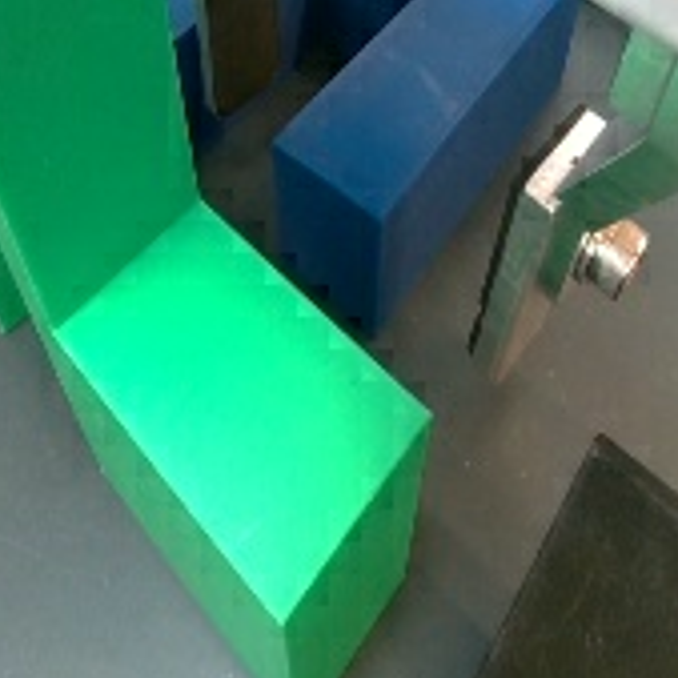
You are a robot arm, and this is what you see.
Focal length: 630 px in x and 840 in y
Query: Distance between the point at <527, 579> and the green stepped block located at <162, 246> please
Tell me briefly.
Result: Roughly 7.1 cm in a straight line.
Query: In the actual world, the point at <290, 6> is how far from the point at <242, 50>? Tell me briefly.
Result: About 3.0 cm.
Query: how far apart the point at <42, 274> and the point at <539, 242>
Tell me briefly.
Result: 8.5 cm
